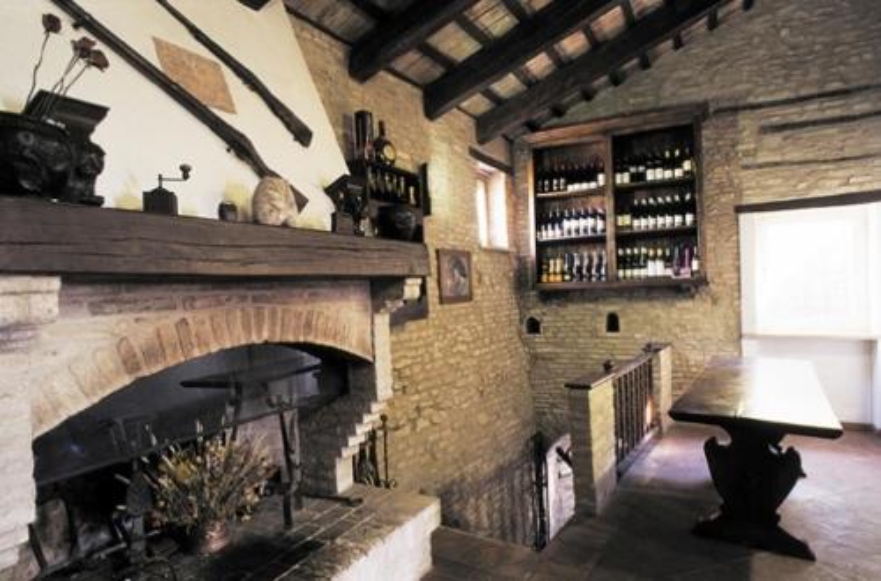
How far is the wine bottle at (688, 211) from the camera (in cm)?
571.9
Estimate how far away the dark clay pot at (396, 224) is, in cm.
308.8
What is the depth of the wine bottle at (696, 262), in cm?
560.9
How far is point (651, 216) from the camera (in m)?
5.918
